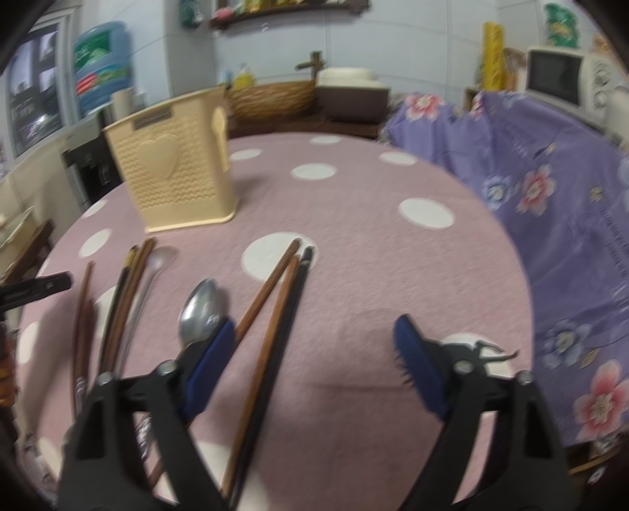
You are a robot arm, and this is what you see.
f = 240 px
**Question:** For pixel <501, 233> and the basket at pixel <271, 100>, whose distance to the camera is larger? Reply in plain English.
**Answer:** The basket at pixel <271, 100> is the farther one.

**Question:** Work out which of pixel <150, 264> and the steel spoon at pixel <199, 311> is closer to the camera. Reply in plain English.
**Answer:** Looks like the steel spoon at pixel <199, 311>.

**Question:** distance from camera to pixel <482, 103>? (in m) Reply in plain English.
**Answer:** It's about 0.680 metres away.

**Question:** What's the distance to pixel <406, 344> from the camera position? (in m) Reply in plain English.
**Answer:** Roughly 0.096 metres.

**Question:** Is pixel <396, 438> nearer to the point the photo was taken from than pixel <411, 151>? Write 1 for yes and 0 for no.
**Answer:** 1

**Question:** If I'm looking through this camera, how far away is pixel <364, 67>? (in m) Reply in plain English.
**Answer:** About 0.877 metres from the camera.

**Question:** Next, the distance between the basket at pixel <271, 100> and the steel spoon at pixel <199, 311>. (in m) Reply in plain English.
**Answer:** Straight line: 0.779 metres.

